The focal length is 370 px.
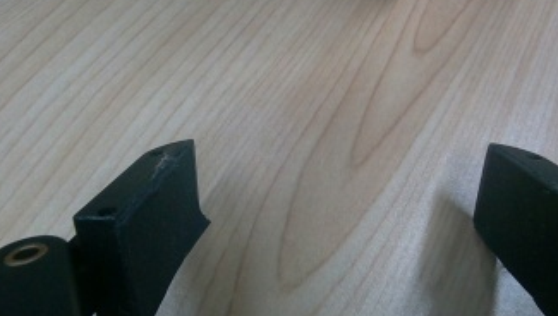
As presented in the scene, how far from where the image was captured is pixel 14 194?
0.11 metres

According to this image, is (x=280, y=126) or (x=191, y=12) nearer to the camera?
(x=280, y=126)

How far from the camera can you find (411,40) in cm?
12.8

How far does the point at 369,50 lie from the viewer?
0.416ft

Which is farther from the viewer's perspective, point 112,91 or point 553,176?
point 112,91

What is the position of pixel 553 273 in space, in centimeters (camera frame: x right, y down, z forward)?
(5.0, 2.1, 6.4)

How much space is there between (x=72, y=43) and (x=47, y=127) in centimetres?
3.5

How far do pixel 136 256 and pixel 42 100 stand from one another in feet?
0.28

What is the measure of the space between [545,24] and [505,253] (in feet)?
0.33

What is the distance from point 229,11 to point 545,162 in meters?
0.11

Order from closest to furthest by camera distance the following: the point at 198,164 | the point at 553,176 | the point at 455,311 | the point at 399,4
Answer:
1. the point at 553,176
2. the point at 455,311
3. the point at 198,164
4. the point at 399,4

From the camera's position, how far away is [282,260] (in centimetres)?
9.8

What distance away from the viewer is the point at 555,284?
64 mm

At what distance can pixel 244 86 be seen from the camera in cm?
12.3

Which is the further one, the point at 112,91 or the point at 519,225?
the point at 112,91

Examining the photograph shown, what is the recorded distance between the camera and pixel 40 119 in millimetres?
121

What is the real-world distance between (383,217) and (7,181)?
0.353 ft

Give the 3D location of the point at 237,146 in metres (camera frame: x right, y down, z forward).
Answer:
(-0.012, -0.003, 0.113)

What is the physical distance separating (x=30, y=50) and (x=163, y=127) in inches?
2.39

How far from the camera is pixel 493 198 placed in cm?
8.1

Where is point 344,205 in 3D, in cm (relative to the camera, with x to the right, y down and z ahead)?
(1.8, 1.3, 10.3)

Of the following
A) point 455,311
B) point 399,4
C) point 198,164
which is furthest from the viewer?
point 399,4

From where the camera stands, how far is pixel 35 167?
113 mm
